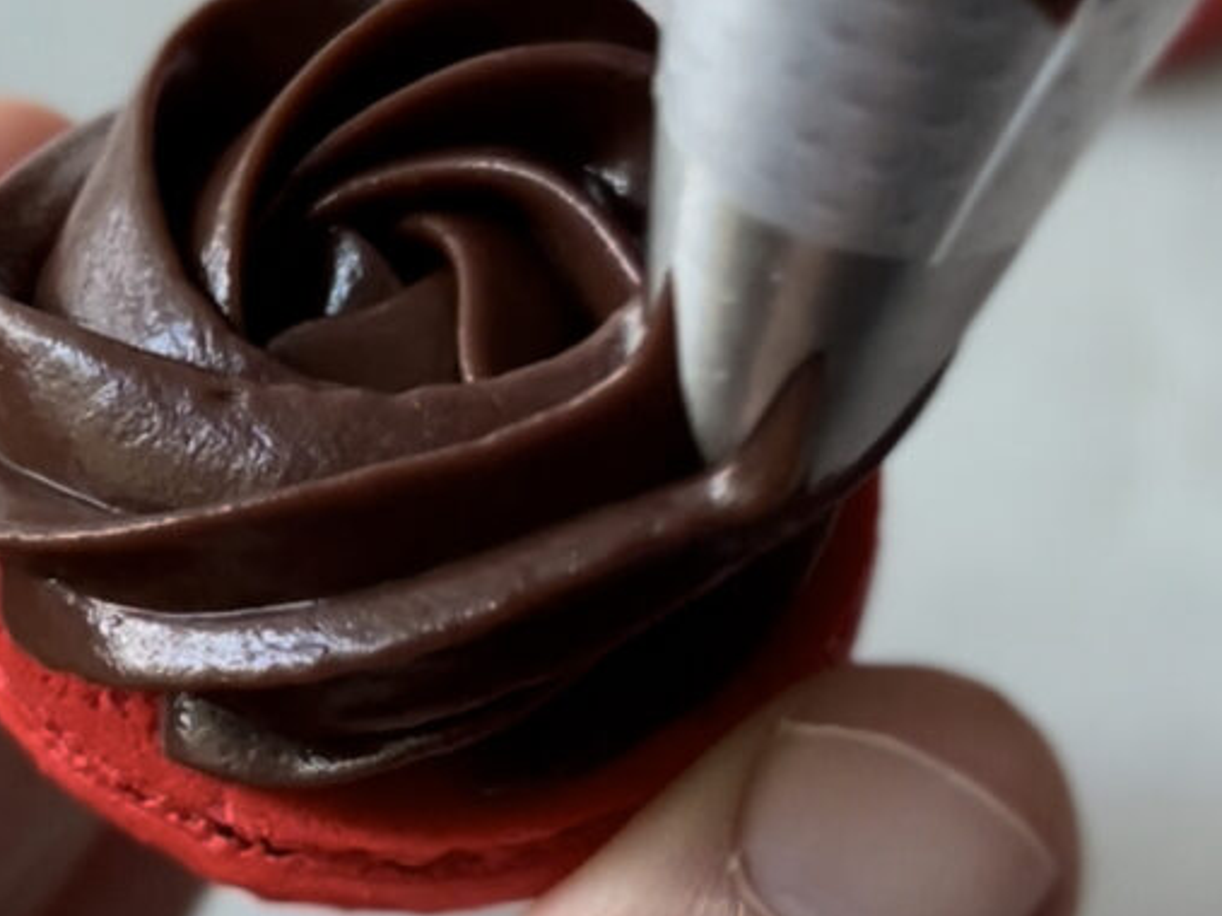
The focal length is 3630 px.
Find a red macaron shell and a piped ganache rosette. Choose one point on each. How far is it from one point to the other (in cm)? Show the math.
Red macaron shell: pixel (384, 808), depth ≈ 16.0 cm
Piped ganache rosette: pixel (357, 451), depth ≈ 15.2 cm
Gap across the image ≈ 1.6 cm
Depth gap = 16.0 - 15.2 = 0.8 cm
Straight-line distance = √(gap across the image² + depth gap²) = √(1.6² + 0.8²) = 1.8 cm
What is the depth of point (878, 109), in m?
0.122
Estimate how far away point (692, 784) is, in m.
0.162
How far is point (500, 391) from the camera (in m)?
0.151
